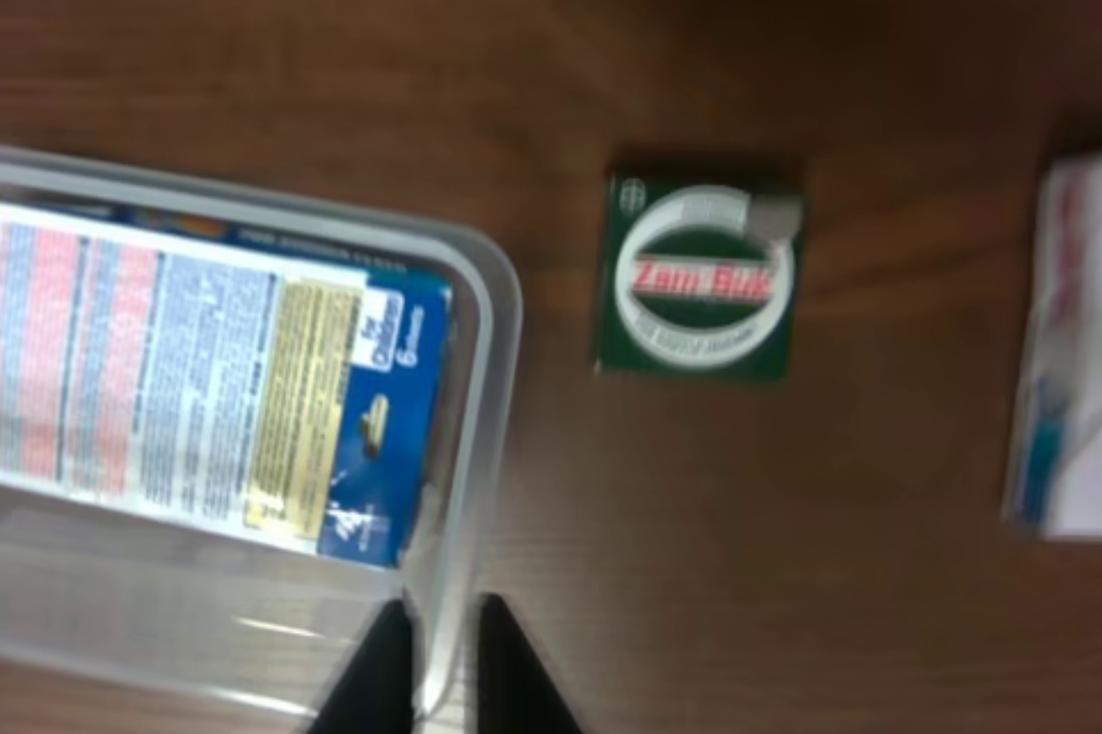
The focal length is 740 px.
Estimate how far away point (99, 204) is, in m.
0.28
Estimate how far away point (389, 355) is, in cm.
24.4
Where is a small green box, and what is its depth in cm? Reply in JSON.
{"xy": [703, 238], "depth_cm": 23.8}
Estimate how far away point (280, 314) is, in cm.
24.6
